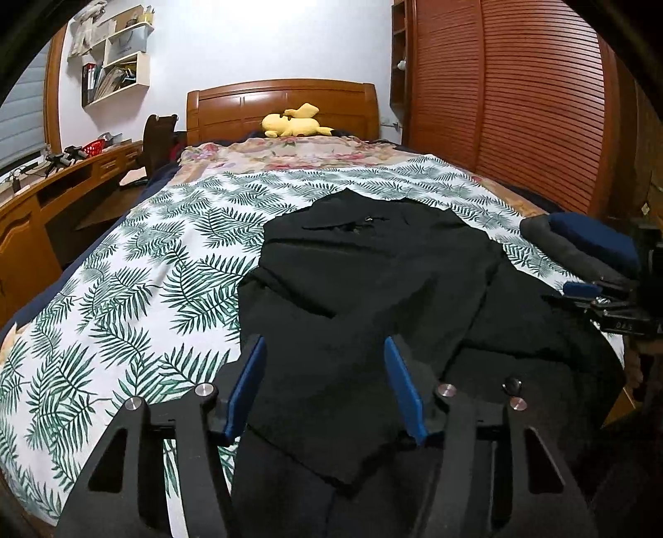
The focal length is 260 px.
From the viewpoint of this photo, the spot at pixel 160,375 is 0.194 meters away.
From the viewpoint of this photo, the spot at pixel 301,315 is 0.267 meters away.
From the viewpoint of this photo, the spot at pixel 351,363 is 0.202 meters away.
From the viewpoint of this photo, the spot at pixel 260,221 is 0.492 meters away.
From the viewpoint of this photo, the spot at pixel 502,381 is 0.177 meters away.
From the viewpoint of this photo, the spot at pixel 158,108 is 1.195 meters away.
